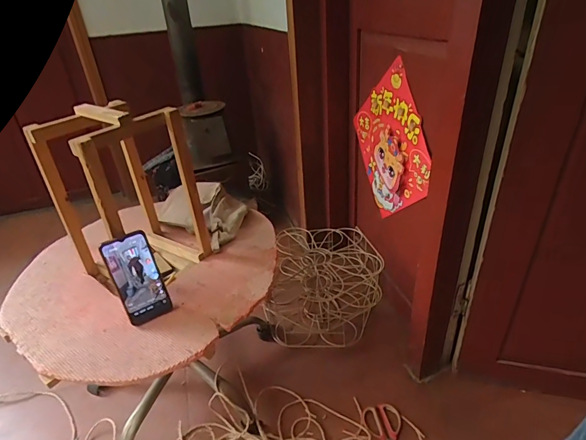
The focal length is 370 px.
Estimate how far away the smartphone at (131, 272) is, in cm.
65.7
